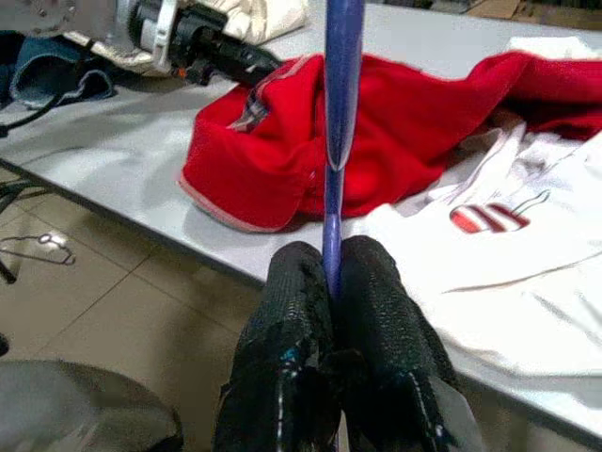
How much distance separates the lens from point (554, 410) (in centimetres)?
18.5

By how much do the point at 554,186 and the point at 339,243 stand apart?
0.229 metres

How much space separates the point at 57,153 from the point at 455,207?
0.370 m

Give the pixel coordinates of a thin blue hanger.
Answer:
(340, 94)

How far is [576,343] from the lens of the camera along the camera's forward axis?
0.196 meters

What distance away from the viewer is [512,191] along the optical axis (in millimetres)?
277

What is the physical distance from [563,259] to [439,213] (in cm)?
7.6

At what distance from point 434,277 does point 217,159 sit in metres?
0.154

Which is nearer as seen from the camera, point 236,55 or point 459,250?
point 459,250

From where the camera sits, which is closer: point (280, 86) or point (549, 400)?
point (549, 400)

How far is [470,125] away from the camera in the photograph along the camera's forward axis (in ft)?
0.904

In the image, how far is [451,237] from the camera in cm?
24.0

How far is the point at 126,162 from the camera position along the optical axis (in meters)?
0.360

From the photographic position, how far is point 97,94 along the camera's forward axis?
0.462 m

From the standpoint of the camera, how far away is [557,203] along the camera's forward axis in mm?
244

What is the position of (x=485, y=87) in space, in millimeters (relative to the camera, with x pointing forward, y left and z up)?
(255, -123, 91)

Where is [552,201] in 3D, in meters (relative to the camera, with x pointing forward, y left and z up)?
(0.246, -0.162, 0.014)

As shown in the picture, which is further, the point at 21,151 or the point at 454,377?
the point at 21,151
